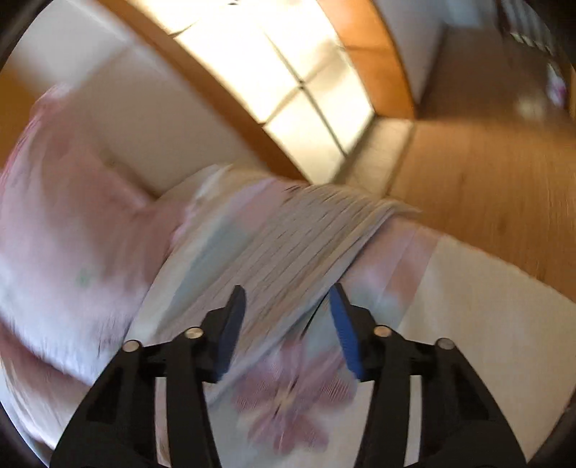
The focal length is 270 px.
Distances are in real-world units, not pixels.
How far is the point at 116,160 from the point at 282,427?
0.538 metres

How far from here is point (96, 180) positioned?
33.4 cm

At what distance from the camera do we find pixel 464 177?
1090 millimetres

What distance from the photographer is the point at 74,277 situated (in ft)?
0.886

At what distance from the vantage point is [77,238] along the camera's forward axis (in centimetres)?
28.3

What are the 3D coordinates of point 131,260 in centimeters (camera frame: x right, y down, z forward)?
(-24.6, 1.1, 34.2)

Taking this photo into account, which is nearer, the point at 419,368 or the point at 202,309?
the point at 419,368

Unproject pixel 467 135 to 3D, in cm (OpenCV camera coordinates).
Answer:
(103.7, -70.2, 119.0)

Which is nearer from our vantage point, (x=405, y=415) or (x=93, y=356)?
(x=405, y=415)

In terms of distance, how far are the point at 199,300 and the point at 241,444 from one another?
17.7cm

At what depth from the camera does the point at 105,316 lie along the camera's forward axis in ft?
0.990

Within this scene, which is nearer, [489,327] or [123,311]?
[489,327]

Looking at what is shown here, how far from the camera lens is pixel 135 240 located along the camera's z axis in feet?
1.179

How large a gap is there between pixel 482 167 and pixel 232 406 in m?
1.478

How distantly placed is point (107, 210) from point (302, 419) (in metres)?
0.403

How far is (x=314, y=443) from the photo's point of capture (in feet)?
0.569

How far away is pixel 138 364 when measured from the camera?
2.37 inches
